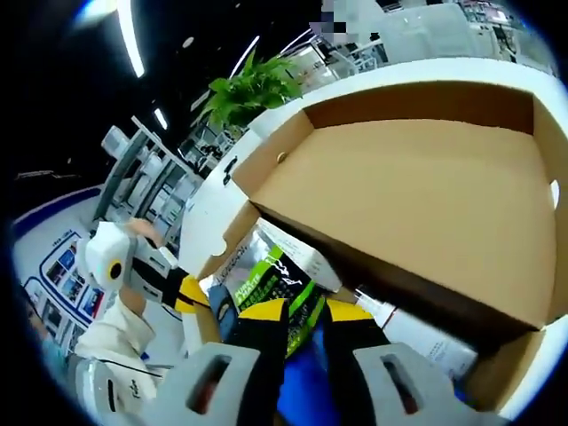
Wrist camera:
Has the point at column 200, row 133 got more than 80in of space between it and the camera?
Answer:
Yes
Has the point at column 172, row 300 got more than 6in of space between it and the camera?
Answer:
Yes
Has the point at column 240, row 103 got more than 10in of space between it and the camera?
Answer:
Yes
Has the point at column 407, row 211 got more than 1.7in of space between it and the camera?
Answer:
Yes
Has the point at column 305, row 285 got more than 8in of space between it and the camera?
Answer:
No
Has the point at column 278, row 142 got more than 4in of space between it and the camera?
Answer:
Yes
